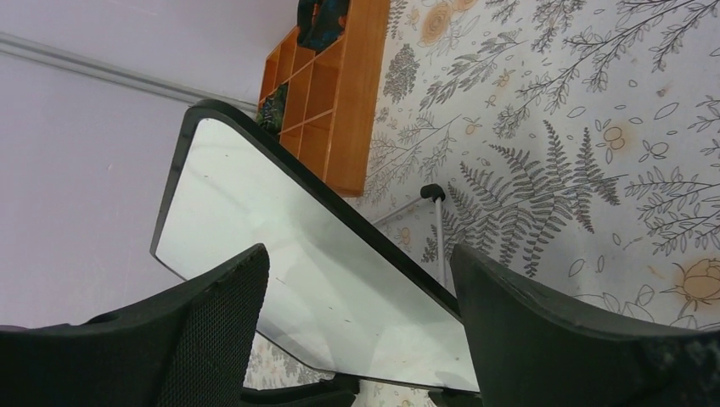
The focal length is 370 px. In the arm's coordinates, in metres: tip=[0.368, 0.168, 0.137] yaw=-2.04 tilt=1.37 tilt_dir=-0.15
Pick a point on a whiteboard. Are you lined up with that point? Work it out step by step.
Whiteboard: pixel (348, 315)
Going straight down, the gripper lands at: (361, 252)
Gap right in the picture ~ -0.068 m
Gap up in the picture ~ -0.022 m
Picture right, in the arm's axes = (cos(yaw), sin(yaw)) = (cos(-2.04), sin(-2.04)) = (-0.452, -0.892)
Picture up, in the arm's axes = (-sin(yaw), cos(yaw)) = (0.892, -0.452)
Move = gap right * picture right + gap up * picture up = -0.068 * (-0.452, -0.892) + (-0.022) * (0.892, -0.452) = (0.011, 0.071) m
New position = tip + move = (0.368, 0.168) + (0.011, 0.071) = (0.379, 0.239) m
Length of the move = sqrt(0.011**2 + 0.071**2) = 0.072 m
Lined up (within 0.02 m)? 0.072 >= 0.02, so no
